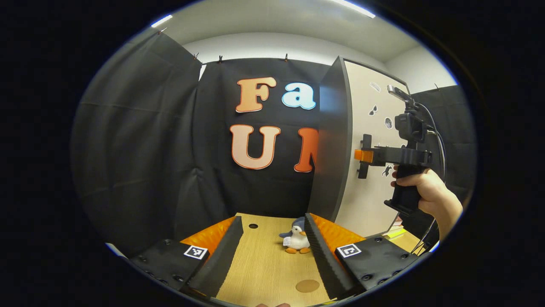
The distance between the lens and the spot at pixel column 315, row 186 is 671 millimetres.
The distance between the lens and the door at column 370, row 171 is 356 millimetres.
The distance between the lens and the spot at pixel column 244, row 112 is 880 millimetres.
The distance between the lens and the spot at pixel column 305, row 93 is 870 millimetres.
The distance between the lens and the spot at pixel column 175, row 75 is 589 millimetres.
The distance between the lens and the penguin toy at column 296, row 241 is 498 millimetres.
